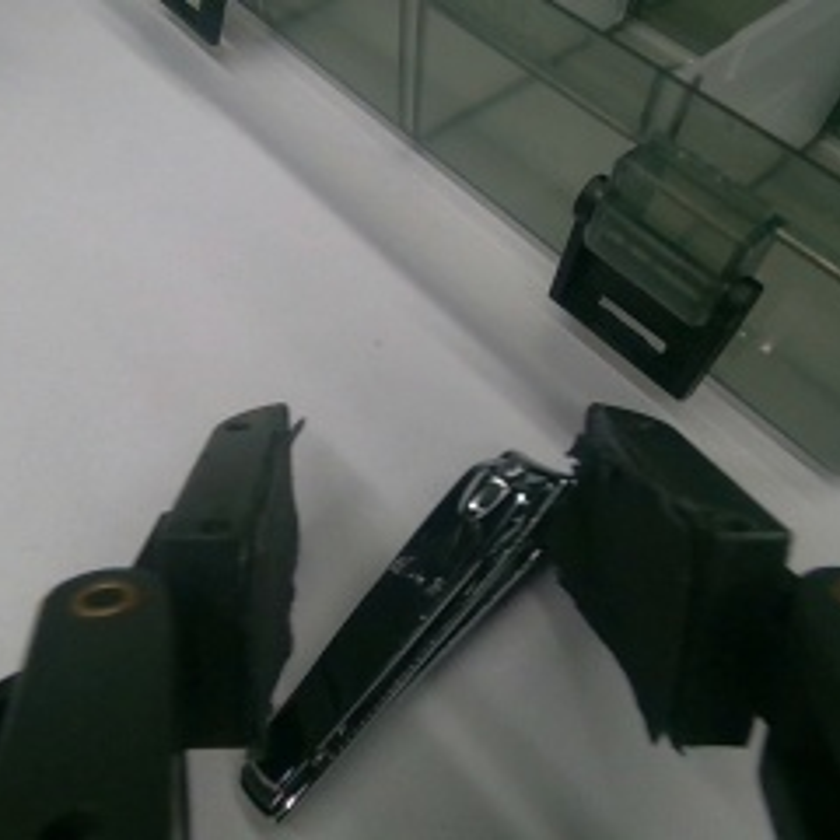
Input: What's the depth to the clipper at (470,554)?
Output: About 0.090 meters.
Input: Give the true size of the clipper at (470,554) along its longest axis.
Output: About 0.051 meters.
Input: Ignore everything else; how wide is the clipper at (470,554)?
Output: About 0.012 meters.
